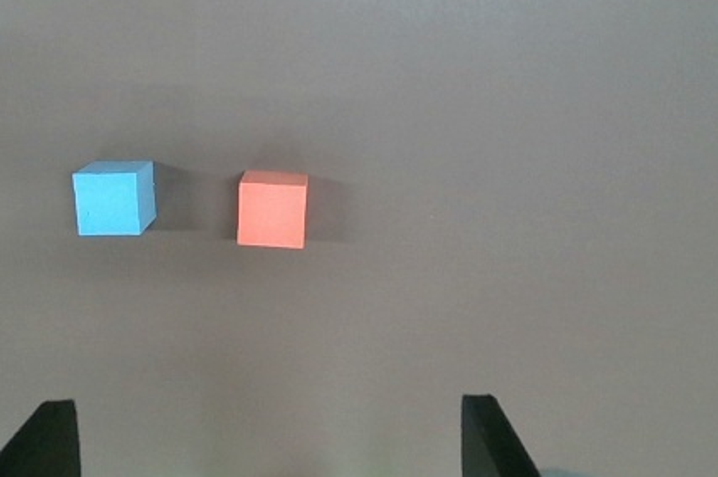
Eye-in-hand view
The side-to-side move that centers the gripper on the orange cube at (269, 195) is 2.5 centimeters to the left.
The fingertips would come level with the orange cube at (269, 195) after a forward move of 43.3 centimeters.
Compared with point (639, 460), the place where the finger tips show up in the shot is higher.
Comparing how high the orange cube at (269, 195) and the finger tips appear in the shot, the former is higher.
